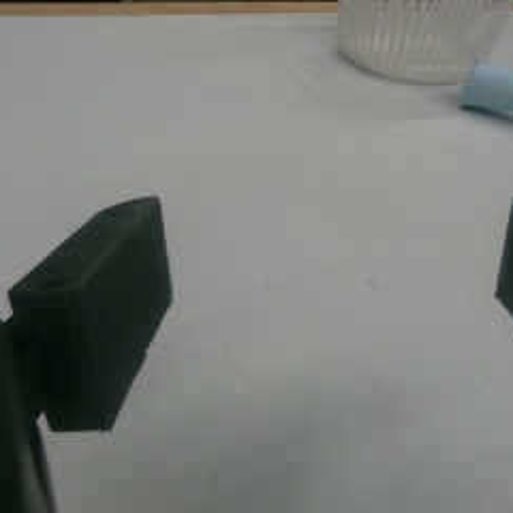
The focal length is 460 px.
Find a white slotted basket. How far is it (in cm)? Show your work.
Position in the image: (417, 39)
Edges: (338, 41), (494, 41)
Apparent size = 494 - 338 = 156 px
Physical size: about 11.6 cm
Depth = focal length * physical size / apparent size = 460 * 11.6 / 156 = 34.2 cm
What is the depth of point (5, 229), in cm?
17.4
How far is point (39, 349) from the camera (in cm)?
7.0
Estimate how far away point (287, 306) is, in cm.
16.8
